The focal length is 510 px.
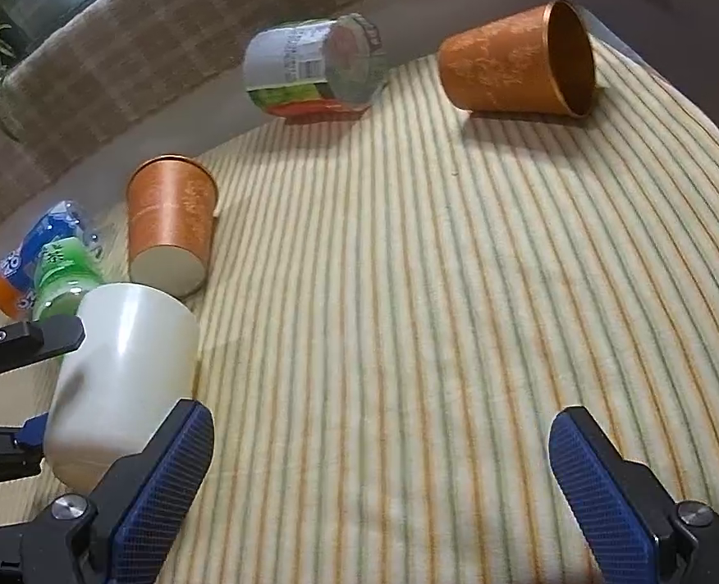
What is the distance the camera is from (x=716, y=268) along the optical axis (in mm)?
177

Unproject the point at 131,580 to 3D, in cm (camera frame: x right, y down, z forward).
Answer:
(-3.7, 4.8, 6.7)

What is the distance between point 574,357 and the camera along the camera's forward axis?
0.189m

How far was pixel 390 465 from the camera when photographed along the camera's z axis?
19.7cm

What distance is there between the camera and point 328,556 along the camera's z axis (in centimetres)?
18.1

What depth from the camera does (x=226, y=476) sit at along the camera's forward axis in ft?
0.743

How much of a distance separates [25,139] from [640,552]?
61.8cm

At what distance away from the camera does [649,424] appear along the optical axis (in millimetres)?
158

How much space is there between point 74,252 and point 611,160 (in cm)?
38.6

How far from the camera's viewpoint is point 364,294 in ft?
0.864

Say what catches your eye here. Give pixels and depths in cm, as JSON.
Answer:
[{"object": "can", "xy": [310, 67], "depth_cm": 35.0}]

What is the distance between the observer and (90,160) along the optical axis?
1.638 feet

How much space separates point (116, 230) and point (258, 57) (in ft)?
0.742

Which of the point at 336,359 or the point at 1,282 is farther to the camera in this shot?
the point at 1,282

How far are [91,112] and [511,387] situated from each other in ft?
1.592

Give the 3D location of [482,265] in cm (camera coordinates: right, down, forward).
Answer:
(5.9, -1.3, 24.0)

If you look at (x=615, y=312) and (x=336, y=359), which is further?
(x=336, y=359)

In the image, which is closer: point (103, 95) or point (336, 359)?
point (336, 359)
